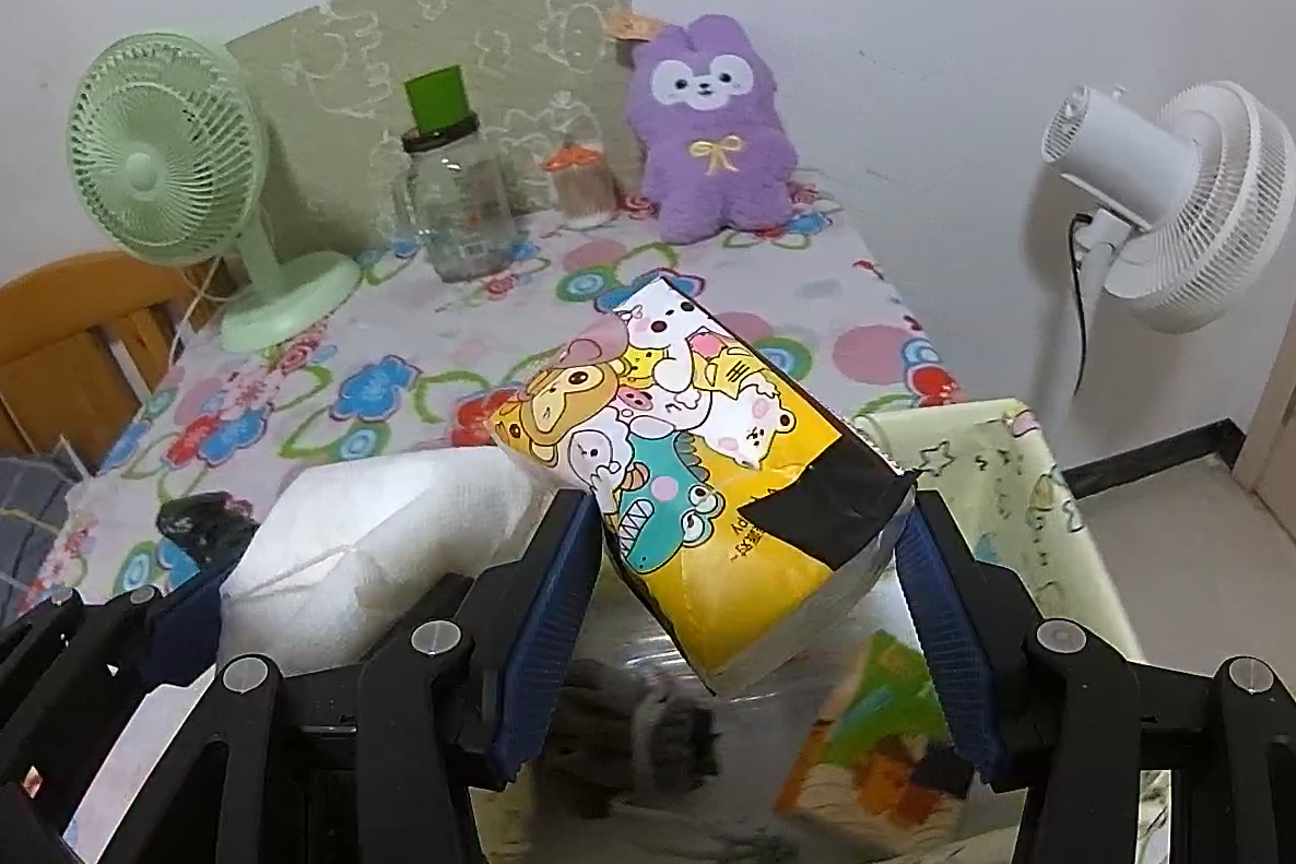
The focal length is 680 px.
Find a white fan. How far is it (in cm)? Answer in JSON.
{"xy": [1199, 186], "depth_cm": 55.6}
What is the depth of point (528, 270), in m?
0.58
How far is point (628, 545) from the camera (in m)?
0.10
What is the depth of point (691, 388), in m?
0.13
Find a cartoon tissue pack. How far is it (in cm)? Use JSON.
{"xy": [750, 516], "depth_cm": 10.6}
